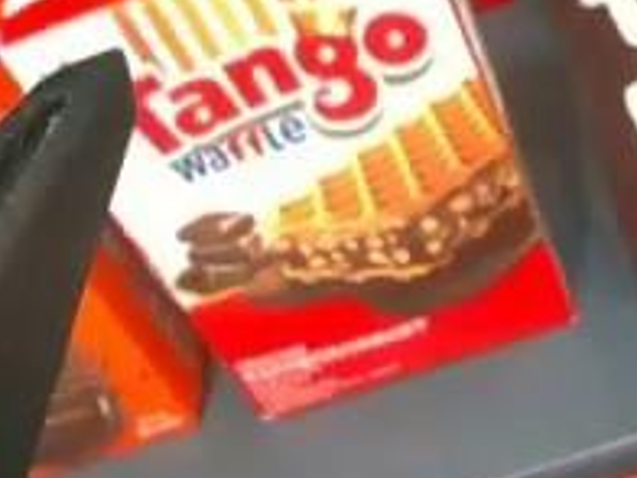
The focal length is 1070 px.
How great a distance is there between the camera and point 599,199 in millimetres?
326

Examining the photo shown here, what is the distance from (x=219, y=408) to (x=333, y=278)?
7.2cm

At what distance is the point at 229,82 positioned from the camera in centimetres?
25.0

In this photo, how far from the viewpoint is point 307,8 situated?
0.776 ft

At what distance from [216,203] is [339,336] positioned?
0.178 feet

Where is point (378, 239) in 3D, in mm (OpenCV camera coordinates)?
(16, 0, 277)

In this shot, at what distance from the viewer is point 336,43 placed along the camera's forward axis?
9.56 inches

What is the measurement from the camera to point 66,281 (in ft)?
0.37

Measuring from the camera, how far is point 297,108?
254mm

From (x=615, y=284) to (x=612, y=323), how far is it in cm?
1.4

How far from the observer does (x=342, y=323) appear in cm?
29.6

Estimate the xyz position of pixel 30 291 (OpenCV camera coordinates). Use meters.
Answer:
(-0.026, 0.005, 0.103)

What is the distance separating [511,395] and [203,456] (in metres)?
0.09

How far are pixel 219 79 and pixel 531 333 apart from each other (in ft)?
0.38

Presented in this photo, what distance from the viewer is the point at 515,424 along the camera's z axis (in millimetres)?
281

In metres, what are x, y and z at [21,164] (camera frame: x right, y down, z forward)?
(-0.028, -0.007, 0.108)

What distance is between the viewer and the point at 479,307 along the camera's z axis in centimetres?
29.2
